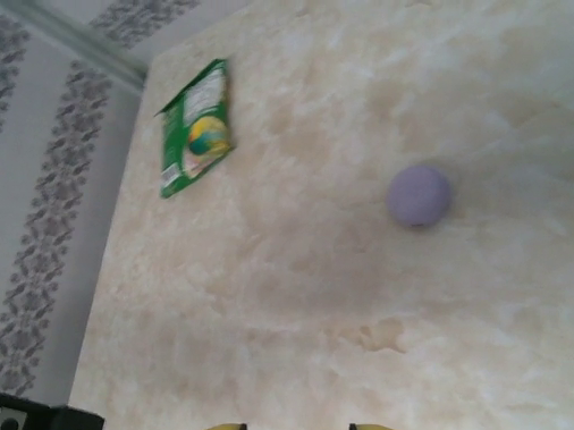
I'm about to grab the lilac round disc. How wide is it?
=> 4.8 cm
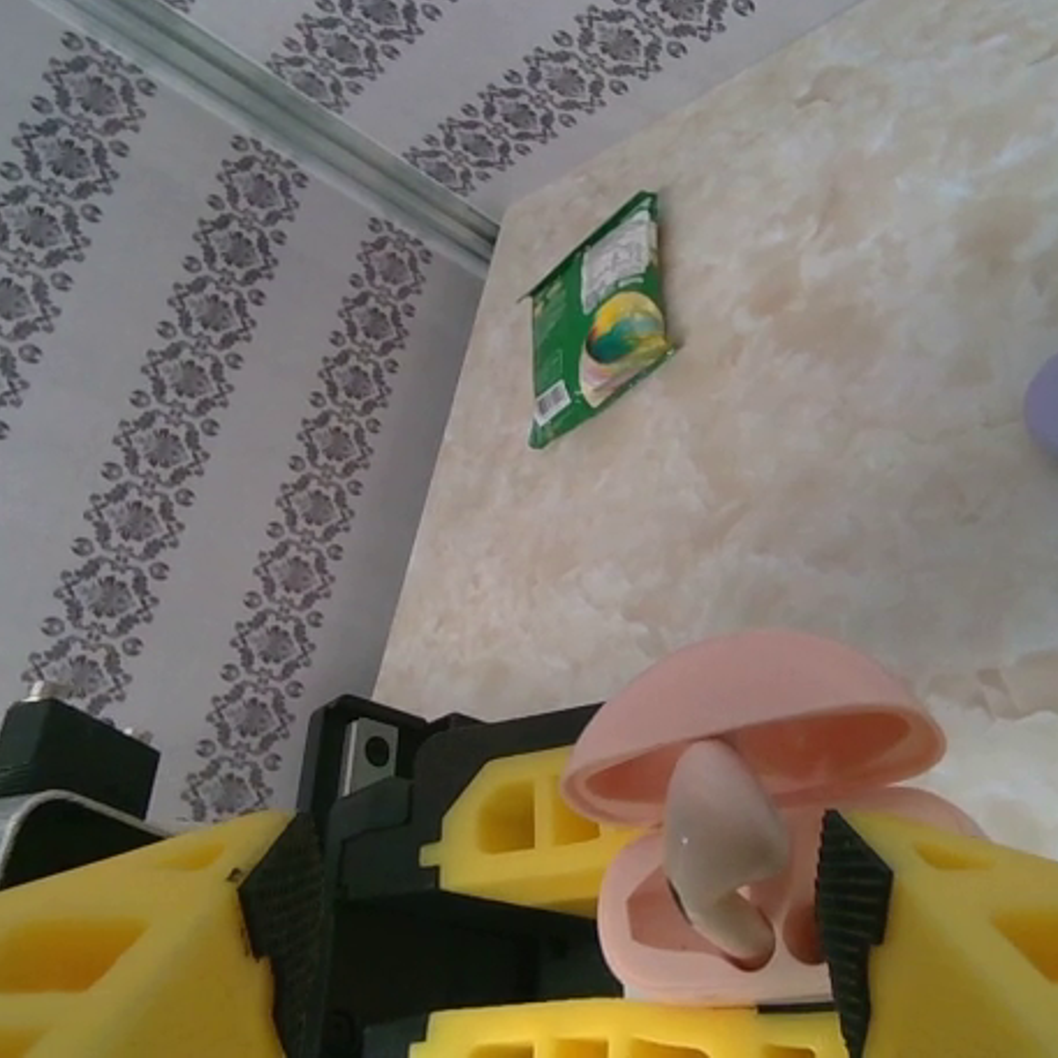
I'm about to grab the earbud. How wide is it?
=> 1.3 cm
